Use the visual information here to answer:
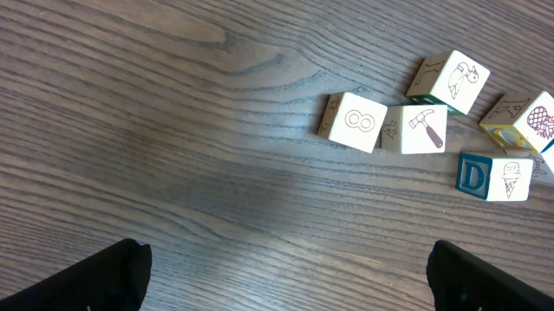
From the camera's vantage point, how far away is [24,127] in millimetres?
176

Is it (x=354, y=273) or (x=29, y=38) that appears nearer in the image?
(x=29, y=38)

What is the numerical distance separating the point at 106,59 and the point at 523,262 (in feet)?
1.15

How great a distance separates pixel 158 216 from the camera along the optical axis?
193mm

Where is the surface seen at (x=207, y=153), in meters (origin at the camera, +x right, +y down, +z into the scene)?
(-0.047, -0.001, 0.191)

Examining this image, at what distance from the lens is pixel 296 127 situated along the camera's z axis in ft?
0.64

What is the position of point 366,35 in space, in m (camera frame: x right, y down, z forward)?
(0.061, -0.082, 0.191)

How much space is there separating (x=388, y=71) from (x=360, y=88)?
24mm

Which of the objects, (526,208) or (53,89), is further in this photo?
(526,208)

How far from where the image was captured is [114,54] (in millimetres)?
176

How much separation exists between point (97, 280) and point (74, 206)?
145 millimetres

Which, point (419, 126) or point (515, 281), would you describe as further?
point (419, 126)

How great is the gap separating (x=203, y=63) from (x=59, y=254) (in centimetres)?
16.2

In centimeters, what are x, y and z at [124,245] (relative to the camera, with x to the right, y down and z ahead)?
(-4.6, 2.7, 8.4)

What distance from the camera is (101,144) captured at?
7.19 inches

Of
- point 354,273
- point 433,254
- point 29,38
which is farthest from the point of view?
point 354,273

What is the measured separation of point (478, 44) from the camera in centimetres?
20.1

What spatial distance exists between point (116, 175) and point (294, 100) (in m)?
0.13

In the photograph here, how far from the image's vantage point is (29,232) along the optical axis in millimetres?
185

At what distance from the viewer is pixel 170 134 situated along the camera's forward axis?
186mm

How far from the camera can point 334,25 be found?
188mm

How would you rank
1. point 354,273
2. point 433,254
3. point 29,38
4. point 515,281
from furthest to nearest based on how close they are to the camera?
point 354,273
point 29,38
point 433,254
point 515,281

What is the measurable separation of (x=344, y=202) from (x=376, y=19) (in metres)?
0.13
